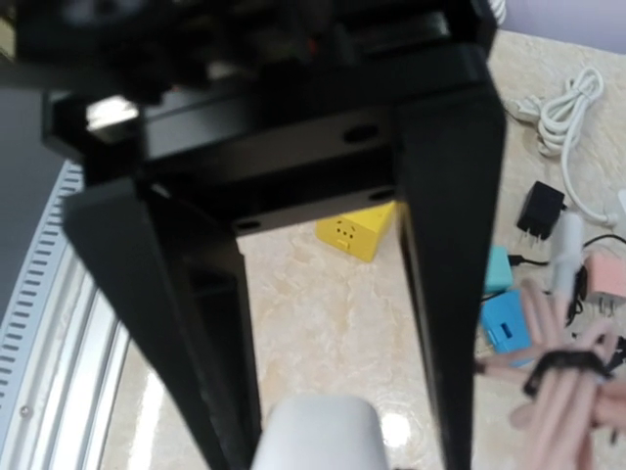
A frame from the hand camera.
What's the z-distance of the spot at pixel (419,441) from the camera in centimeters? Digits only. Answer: 39.0
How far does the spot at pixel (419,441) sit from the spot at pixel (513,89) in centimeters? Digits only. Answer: 43.8
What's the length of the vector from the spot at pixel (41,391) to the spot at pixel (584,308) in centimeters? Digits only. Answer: 51.0
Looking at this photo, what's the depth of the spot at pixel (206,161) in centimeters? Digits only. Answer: 9.7
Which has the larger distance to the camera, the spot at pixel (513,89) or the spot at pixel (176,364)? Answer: spot at pixel (513,89)
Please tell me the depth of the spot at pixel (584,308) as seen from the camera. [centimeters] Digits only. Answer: 44.8
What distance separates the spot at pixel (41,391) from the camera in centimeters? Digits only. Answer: 39.5
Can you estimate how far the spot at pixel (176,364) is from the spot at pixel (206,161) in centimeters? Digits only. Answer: 4.1
